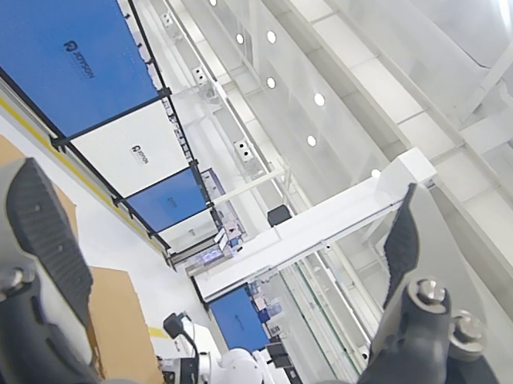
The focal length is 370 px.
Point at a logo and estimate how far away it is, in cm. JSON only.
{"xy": [72, 46], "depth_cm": 270.3}
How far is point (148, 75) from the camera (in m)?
3.25
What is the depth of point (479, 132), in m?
6.79
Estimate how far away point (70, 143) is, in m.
3.48
